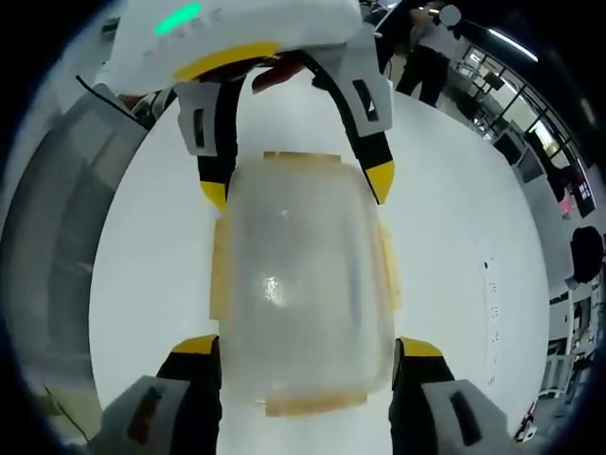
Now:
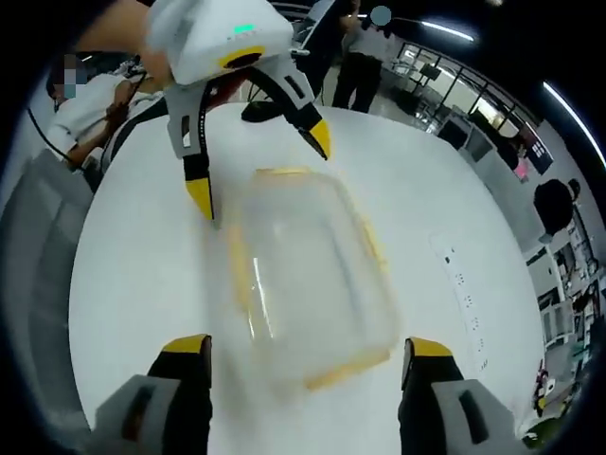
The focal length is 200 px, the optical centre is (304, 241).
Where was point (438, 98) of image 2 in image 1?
[498, 109]
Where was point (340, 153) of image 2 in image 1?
[405, 140]
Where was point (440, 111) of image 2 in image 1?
[498, 122]
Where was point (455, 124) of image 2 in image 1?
[511, 140]
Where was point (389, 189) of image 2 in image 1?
[446, 186]
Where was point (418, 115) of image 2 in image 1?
[477, 121]
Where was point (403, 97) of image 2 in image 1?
[464, 99]
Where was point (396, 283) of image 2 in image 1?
[437, 277]
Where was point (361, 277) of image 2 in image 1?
[409, 262]
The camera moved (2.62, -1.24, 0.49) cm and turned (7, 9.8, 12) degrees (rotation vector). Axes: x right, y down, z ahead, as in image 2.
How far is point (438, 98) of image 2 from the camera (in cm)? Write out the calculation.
Same point in image 1: (498, 109)
Lens distortion: too large to triangulate
Depth ~ 264.1 cm
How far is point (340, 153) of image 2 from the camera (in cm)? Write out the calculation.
Same point in image 1: (405, 140)
Lens distortion: too large to triangulate
Depth ~ 34.5 cm
